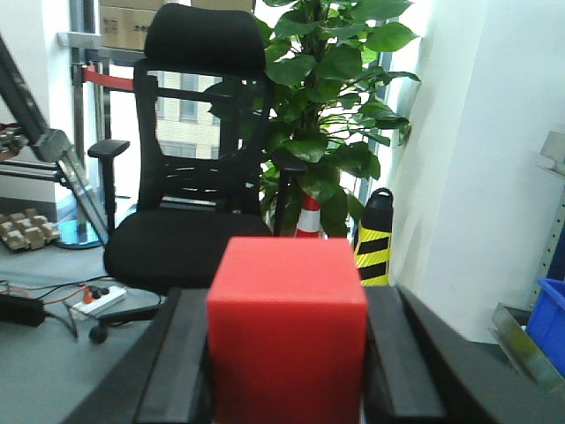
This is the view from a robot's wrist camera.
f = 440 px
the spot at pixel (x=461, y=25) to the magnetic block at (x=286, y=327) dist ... 1594 mm
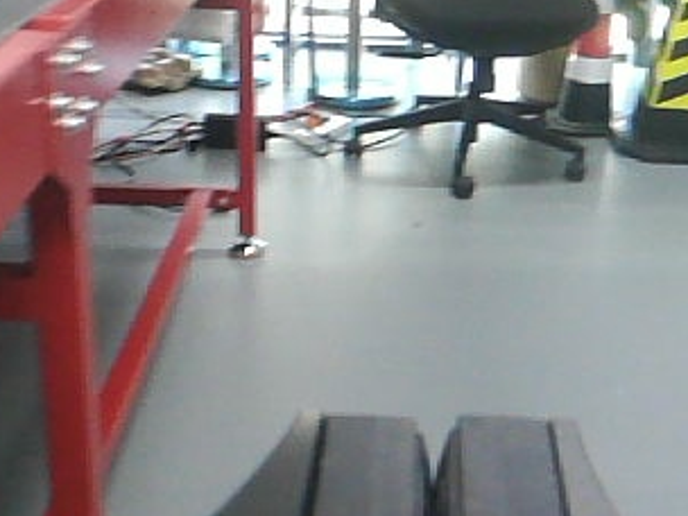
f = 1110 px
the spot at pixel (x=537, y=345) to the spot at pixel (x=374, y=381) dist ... 336 mm
